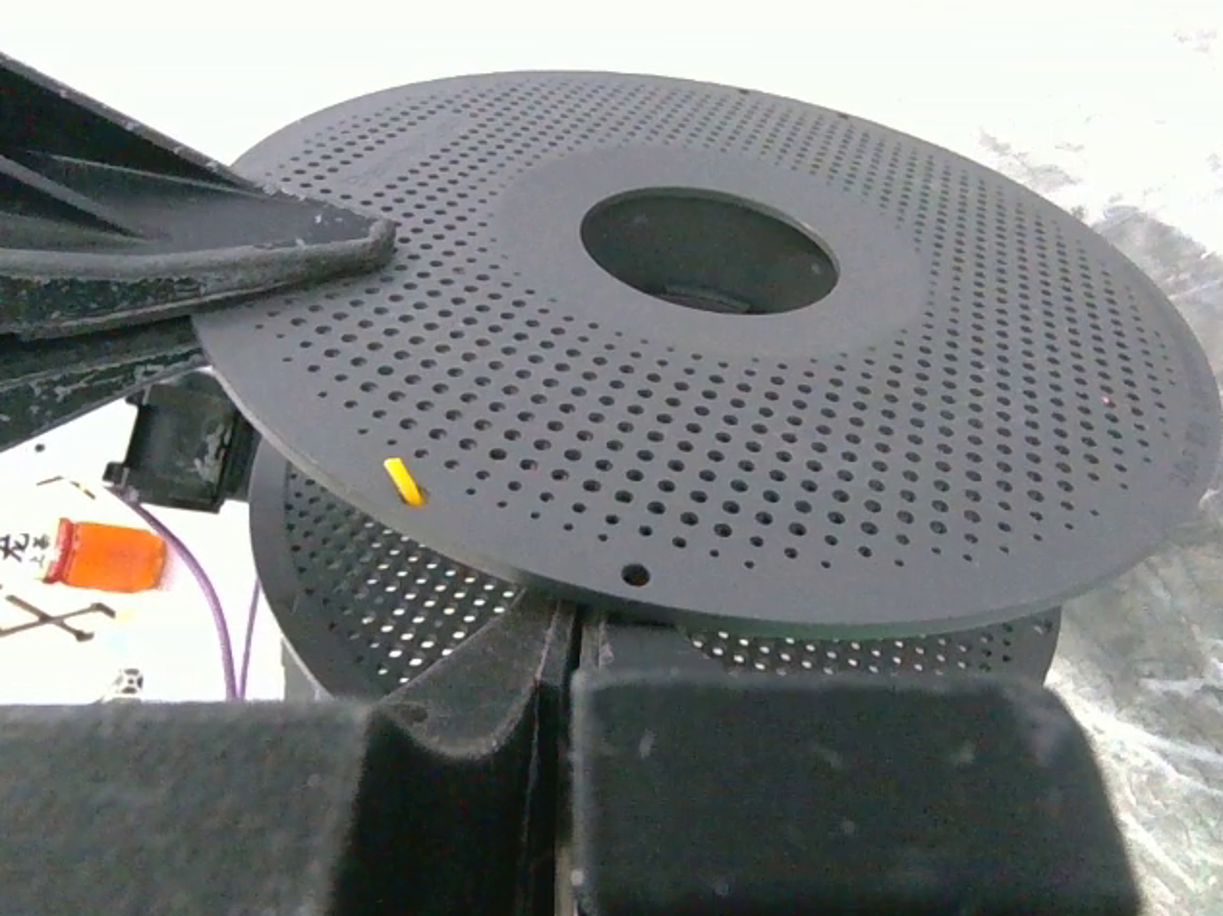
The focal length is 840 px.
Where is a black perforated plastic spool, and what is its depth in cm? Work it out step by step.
Position in the image: (895, 458)
Edge pixels: (380, 273), (1205, 479)
Size in the image = sqrt((1205 - 380)**2 + (479 - 273)**2) = 850 px
Actual size ~ 13.9 cm
Depth = focal length * actual size / size in the image = 840 * 13.9 / 850 = 13.7 cm
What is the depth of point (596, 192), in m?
0.171
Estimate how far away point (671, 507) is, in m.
0.113
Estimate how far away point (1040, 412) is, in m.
0.138
